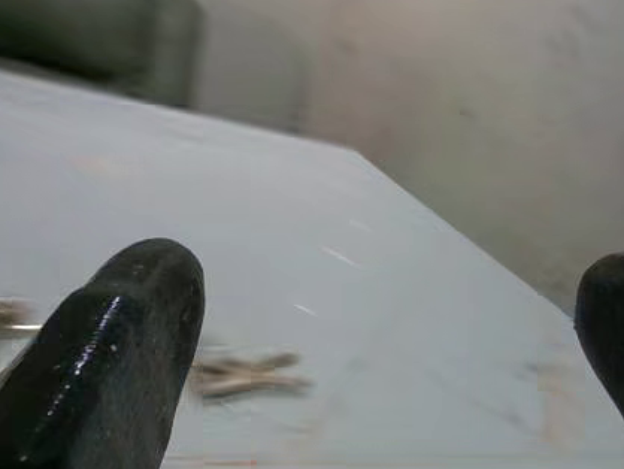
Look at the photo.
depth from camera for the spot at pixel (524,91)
Approximately 90.5 cm.
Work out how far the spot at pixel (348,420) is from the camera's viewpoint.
About 29.3 cm.
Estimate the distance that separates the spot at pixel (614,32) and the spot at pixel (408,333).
Somewhere around 61.9 cm.
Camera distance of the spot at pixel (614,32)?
It's about 79.1 cm away.
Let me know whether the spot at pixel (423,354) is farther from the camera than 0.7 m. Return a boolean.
false
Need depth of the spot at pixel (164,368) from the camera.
Estimated at 8.6 cm.
